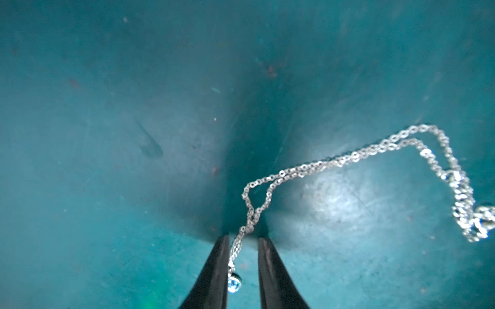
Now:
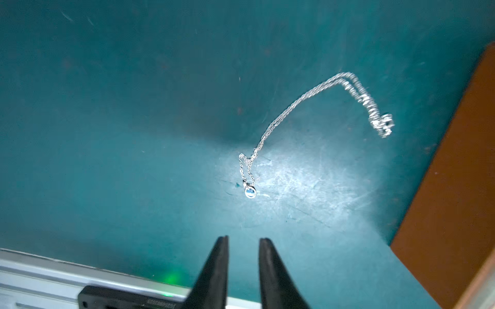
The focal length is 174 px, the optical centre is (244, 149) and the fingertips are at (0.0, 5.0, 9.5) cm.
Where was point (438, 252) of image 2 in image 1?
out of view
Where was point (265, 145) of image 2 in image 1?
[258, 226]
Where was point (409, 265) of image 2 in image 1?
out of view
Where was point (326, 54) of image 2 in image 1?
[394, 90]
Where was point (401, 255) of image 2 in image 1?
out of view
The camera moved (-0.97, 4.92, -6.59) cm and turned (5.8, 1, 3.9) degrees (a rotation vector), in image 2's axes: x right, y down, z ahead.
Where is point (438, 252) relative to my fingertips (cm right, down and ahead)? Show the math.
Same point in image 1: out of view, so can't triangulate
Depth by eye ~ 12.7 cm
Right of the camera ~ 14.3 cm
Down from the camera ~ 7.1 cm
Offset = (right, down, depth) - fingertips = (14.3, 7.1, 12.7) - (0.0, 5.0, 9.5) = (14.3, 2.1, 3.2) cm
Would closing now pinch that exact spot? no
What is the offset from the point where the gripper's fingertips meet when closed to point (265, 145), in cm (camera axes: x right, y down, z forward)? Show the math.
Same point in image 1: (258, 226)
Lens distortion: small
Corrected for the turn = (258, 226) rotated by (-5.8, -1, -3.9) degrees = (262, 247)
Disparity in y = 247 - 145 = 102 px
Pixels from centre = 247 - 149 = 98 px
Depth = (focal length * move down - pixels from centre * move ahead) / disparity = (174 * 4.92 - 98 * (-6.59)) / 102 = (856.08 - (-645.82)) / 102 = 1501.9 / 102 = 14.7 cm
Right of the camera = (x - centre x) * depth / focal length = (265 - 244) * 14.7 / 174 = 1.8 cm
Down from the camera = (y - centre y) * depth / focal length = (145 - 149) * 14.7 / 174 = -0.3 cm
Offset = (right, down, depth) - fingertips = (1.8, -0.3, 14.7) - (0.0, 5.0, 9.5) = (1.8, -5.3, 5.2) cm
Would closing now pinch that exact spot? no
